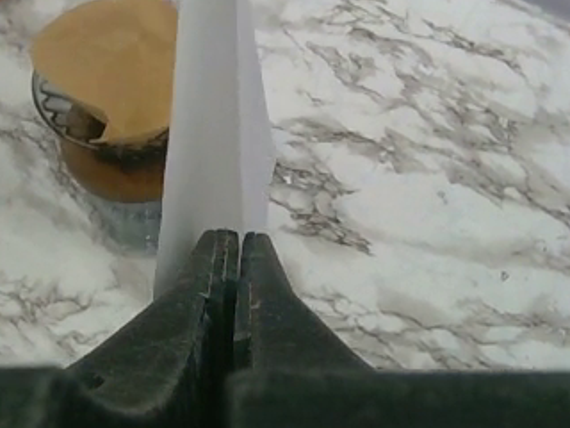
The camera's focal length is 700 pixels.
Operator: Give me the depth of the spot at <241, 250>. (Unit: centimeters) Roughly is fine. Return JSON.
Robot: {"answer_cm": 13}
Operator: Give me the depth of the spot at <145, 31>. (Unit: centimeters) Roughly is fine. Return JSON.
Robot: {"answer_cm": 44}
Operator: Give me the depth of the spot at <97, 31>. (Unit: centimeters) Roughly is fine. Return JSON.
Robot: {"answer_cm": 43}
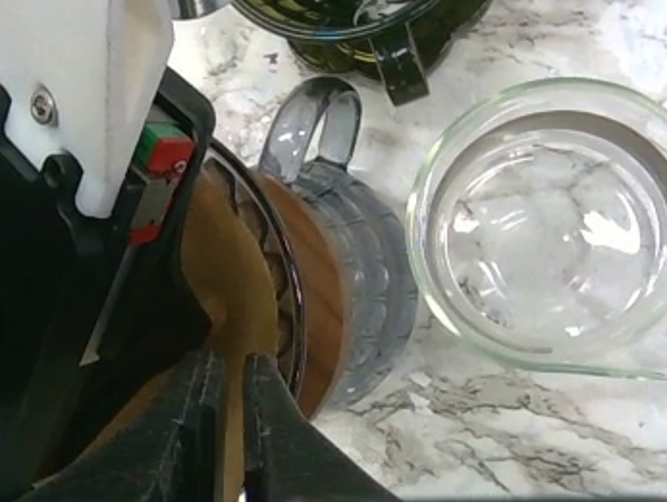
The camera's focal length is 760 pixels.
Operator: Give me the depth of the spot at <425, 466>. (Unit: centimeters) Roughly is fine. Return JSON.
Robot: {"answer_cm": 32}
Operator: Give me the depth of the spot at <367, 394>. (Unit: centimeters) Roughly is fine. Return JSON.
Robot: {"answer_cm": 33}
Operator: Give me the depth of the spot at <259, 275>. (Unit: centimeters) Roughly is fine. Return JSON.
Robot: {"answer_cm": 16}
